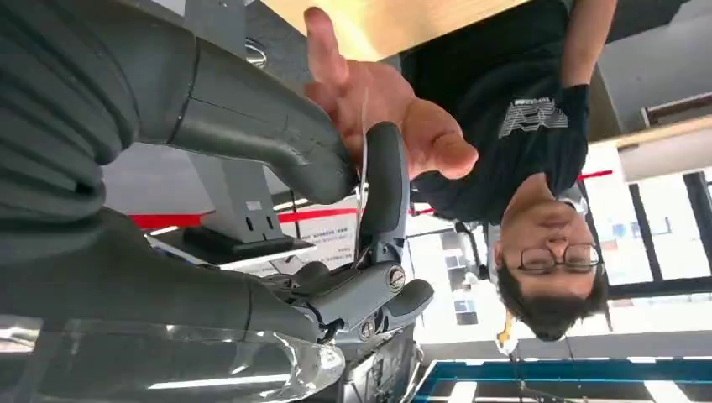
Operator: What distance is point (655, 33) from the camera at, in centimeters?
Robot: About 257.4 cm
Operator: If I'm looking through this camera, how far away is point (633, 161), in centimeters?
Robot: About 250.4 cm
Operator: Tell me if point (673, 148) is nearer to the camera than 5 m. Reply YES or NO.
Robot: YES
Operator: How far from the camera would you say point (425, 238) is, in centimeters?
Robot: About 617.2 cm
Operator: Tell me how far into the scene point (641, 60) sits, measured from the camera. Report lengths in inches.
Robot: About 103.0 in
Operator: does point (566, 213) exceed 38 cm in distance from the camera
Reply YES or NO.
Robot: YES
